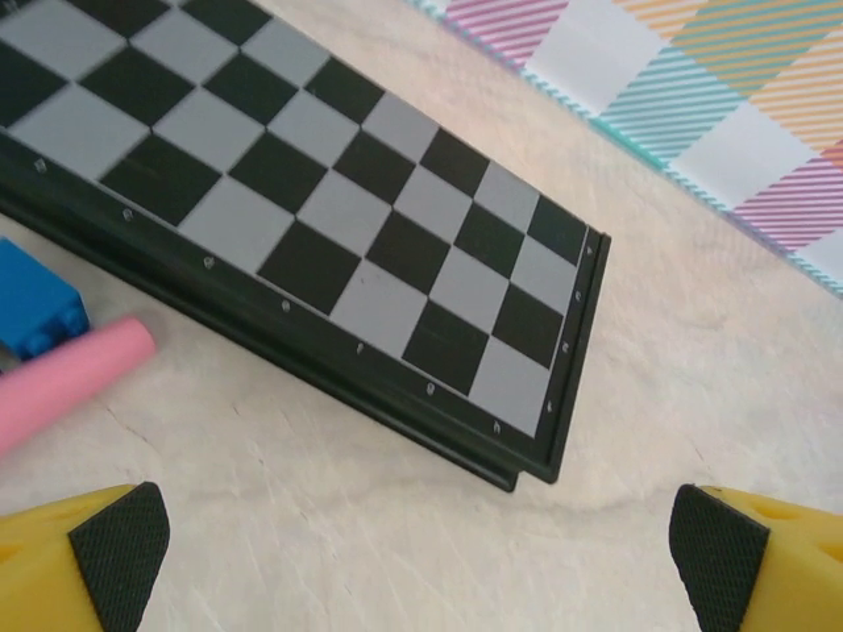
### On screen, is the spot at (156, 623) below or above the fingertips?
Below

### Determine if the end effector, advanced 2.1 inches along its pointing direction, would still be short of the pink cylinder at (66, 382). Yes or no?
Yes

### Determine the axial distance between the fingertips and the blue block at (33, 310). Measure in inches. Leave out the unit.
4.7

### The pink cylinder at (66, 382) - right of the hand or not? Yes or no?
No

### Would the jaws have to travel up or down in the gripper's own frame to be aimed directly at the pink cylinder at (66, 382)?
down

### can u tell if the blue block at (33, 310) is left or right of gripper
left

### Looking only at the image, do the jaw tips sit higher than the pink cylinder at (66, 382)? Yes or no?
No

